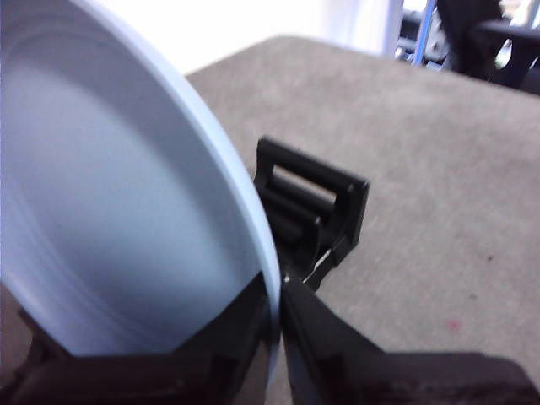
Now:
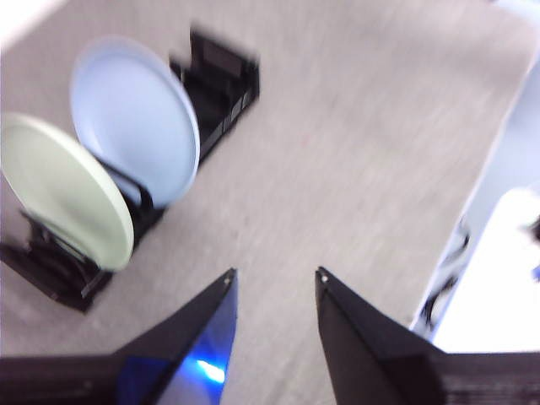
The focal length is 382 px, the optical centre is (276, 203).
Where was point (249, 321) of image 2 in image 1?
out of view
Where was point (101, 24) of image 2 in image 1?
hidden
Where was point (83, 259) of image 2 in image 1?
out of view
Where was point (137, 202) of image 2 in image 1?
out of view
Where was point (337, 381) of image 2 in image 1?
on the gripper
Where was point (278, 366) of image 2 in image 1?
out of view
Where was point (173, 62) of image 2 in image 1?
hidden
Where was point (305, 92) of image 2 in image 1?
[433, 240]
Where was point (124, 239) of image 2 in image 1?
out of view
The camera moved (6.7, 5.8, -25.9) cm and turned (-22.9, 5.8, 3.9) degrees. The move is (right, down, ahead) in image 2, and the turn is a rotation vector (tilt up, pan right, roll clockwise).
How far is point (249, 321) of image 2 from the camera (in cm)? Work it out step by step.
In image 1: out of view, so can't triangulate
Depth ≈ 48.0 cm
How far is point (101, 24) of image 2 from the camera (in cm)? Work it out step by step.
In image 1: hidden, so can't triangulate
Depth ≈ 69.6 cm
